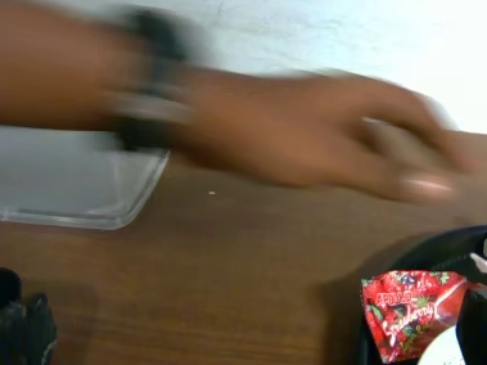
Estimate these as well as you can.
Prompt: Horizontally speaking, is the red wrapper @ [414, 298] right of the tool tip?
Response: Yes.

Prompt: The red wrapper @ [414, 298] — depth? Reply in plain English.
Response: The red wrapper @ [414, 298] sits 299 millimetres from the camera.

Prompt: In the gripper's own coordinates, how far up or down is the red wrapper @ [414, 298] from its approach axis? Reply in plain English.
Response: The up/down offset of the red wrapper @ [414, 298] from the tool axis, in the end effector's frame, is 145 millimetres down.

